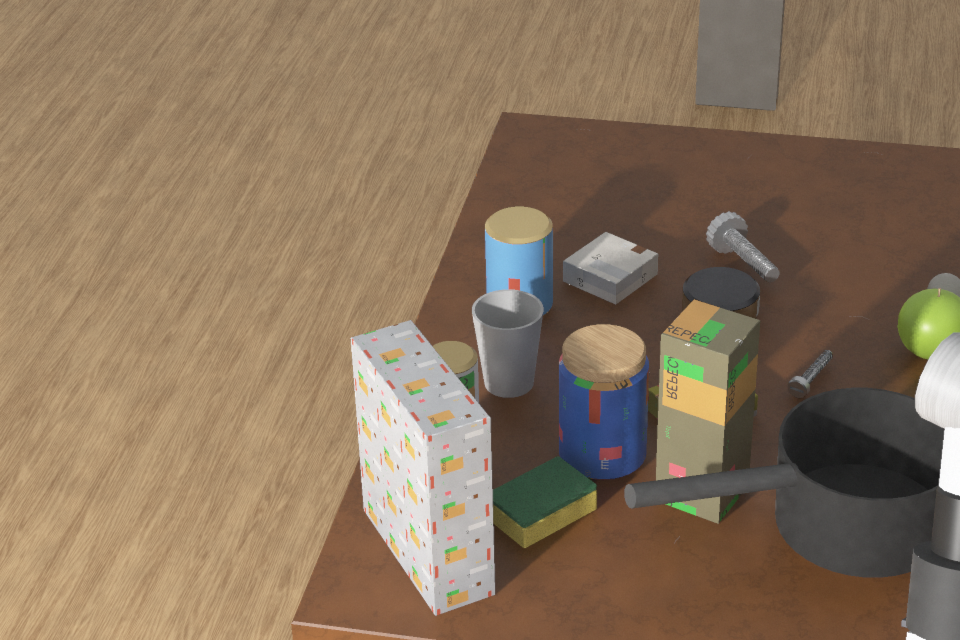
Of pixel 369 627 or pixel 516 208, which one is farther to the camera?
pixel 516 208

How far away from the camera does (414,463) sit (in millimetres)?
1698

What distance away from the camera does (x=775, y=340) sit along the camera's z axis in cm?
210.8

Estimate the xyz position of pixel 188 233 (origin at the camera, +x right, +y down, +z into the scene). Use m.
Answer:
(-0.550, -0.163, 3.649)

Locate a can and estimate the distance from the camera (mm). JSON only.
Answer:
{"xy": [723, 290], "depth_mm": 2128}

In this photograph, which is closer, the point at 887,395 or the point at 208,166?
the point at 887,395

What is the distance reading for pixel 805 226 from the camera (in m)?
2.297

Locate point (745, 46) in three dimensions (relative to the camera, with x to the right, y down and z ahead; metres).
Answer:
(0.537, -0.553, 3.912)

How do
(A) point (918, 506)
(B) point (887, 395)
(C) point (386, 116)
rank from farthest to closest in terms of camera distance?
1. (C) point (386, 116)
2. (B) point (887, 395)
3. (A) point (918, 506)

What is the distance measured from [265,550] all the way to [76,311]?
0.758 m

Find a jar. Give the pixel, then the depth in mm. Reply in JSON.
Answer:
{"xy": [603, 401], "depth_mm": 1857}

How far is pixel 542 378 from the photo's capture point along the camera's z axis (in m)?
2.062

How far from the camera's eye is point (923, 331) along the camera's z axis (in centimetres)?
203.1

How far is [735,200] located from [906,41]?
2.031 m

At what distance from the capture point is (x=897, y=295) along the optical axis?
85.58 inches

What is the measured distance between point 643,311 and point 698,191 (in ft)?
0.885

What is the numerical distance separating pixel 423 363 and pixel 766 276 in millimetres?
576

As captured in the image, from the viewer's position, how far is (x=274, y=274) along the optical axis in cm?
352.6

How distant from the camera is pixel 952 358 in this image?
1.382 m
